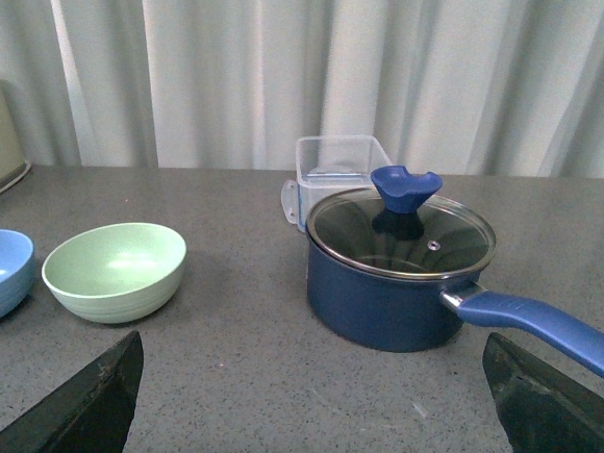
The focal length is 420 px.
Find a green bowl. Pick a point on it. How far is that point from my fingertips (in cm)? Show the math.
Where the fingertips would meet: pixel (303, 342), depth ≈ 10.0 cm
Green bowl: pixel (115, 273), depth ≈ 45.7 cm
Ahead = object depth - fingertip depth = 45.7 - 10.0 = 35.7 cm
Right of the fingertips ≈ -18.0 cm
Down from the fingertips ≈ 0.4 cm
Total distance = √(ahead² + right² + down²) = √(35.7² + (-18.0)² + 0.4²) = 40.0 cm
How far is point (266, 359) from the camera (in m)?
0.36
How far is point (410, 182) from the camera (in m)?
0.37
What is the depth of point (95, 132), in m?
0.76
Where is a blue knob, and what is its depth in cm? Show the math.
Position in the image: (403, 192)
Opposite edges: (377, 189), (438, 189)
Size in pixels = 438 - 377 = 61 px
Real size ≈ 5.1 cm
Depth = focal length · real size / size in pixels = 420 · 5.1 / 61 = 35.1 cm
